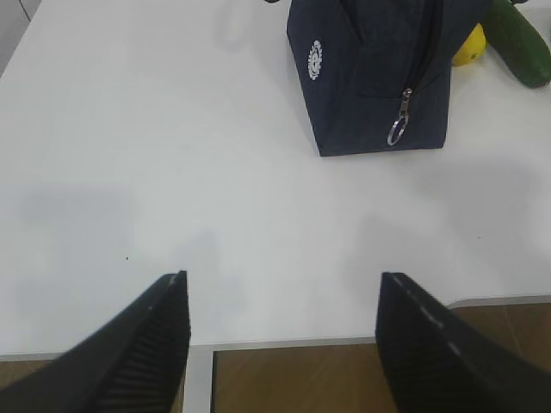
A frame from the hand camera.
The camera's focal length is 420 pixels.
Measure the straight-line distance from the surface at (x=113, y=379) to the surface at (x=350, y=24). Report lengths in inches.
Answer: 12.4 in
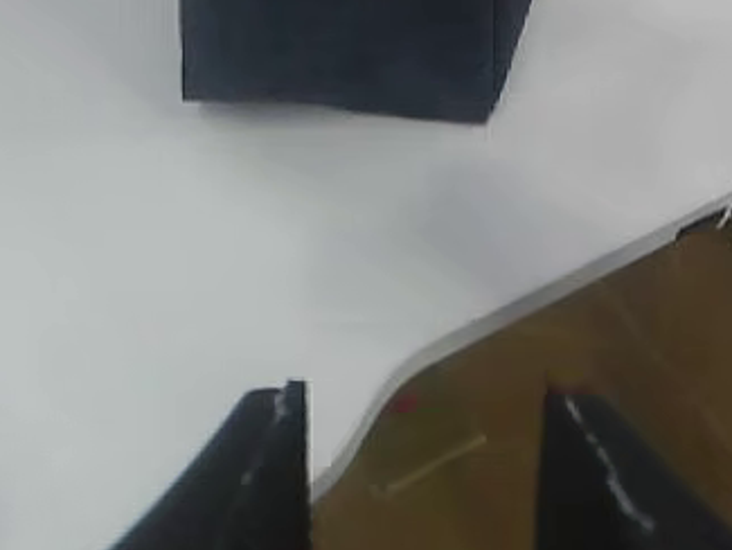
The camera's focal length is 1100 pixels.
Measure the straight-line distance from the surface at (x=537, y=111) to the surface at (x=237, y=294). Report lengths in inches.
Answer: 5.6 in
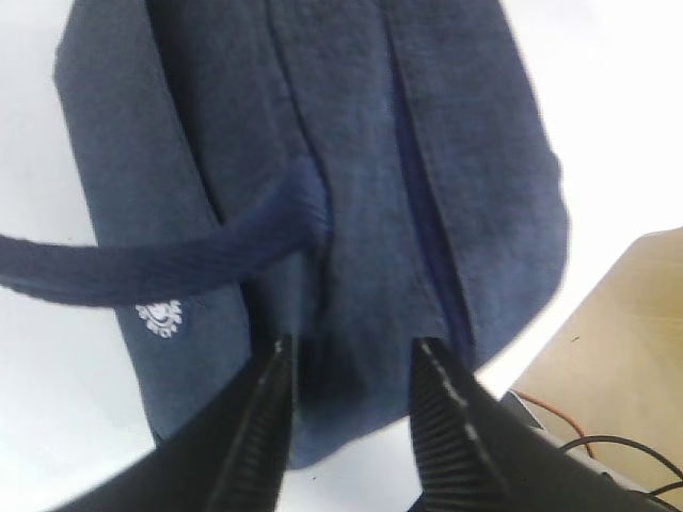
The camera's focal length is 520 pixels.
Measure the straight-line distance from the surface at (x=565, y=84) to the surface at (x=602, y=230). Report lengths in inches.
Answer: 4.8 in
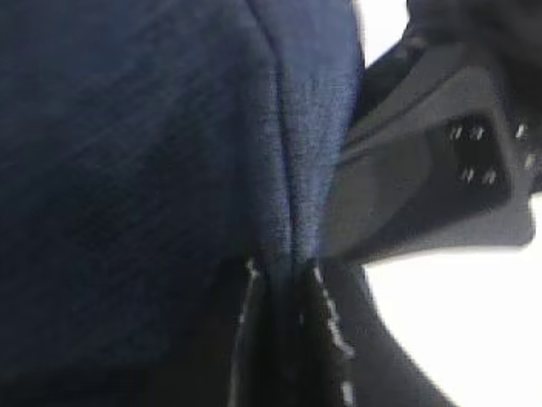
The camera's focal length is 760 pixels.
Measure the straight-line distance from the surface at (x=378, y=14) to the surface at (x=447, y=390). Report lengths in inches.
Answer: 10.6 in
